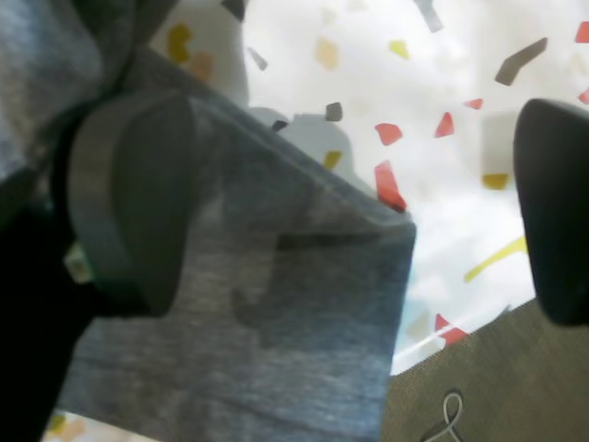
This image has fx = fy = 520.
| the sleeve near [273, 294] depth (from camera) | 19.6 cm |
| lens-to-point [492, 149] distance | 17.5 cm |
| sensor-to-point [324, 152] distance | 18.3 cm |
| how much farther point [561, 373] is than point [193, 293] | 84.5 cm |
| depth to point [515, 65] | 16.3 cm |
| farther object (point [426, 404] | point [459, 82]) | point [426, 404] |
